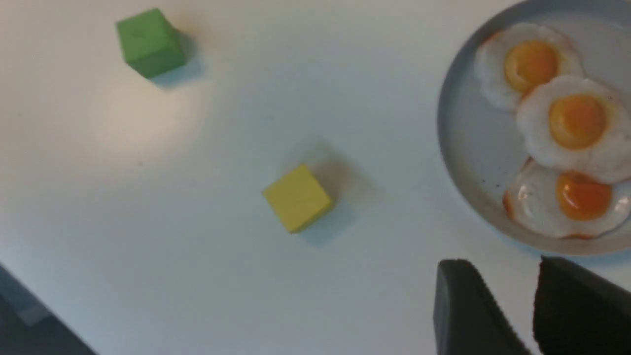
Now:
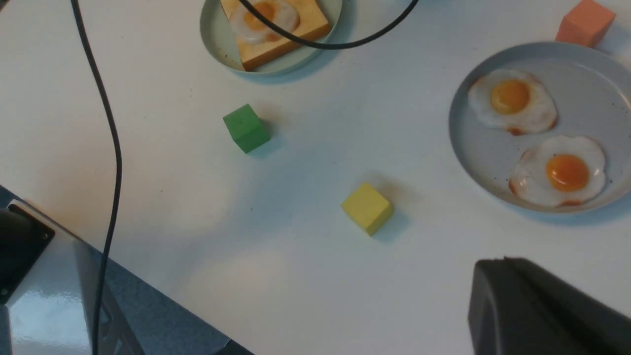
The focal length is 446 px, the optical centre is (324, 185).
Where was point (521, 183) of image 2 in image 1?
[520, 199]
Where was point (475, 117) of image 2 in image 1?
[476, 88]
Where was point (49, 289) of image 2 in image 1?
out of view
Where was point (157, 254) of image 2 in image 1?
[4, 205]
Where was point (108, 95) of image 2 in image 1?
out of view
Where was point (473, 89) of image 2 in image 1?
[483, 49]
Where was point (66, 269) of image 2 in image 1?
out of view
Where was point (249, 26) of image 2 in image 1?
out of view
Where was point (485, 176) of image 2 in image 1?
[472, 178]
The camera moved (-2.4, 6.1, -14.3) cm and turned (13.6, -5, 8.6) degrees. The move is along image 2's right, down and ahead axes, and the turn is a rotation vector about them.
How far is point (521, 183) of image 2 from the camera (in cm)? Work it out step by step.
In image 1: (520, 199)
Lens distortion: small
Without the rotation = (520, 199) rotated by (-13.6, 5, -8.6) degrees = (583, 275)
Shift in y = 275 - 183 = 92 px
Pixels from centre = 275 - 185 = 90 px
Depth = (focal length × move down - pixels from centre × move ahead) / shift = (446 × 6.1 - 90 × (-14.3)) / 92 = (2720.6 - (-1287)) / 92 = 4007.6 / 92 = 43.6 cm
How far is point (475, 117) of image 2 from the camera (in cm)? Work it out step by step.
In image 1: (476, 88)
Lens distortion: small
Without the rotation = (476, 88) rotated by (-13.6, 5, -8.6) degrees = (507, 169)
Shift in y = 169 - 117 = 52 px
Pixels from centre = 169 - 185 = -16 px
Depth = (focal length × move down - pixels from centre × move ahead) / shift = (446 × 6.1 - (-16) × (-14.3)) / 52 = (2720.6 - 228.8) / 52 = 2491.8 / 52 = 47.9 cm
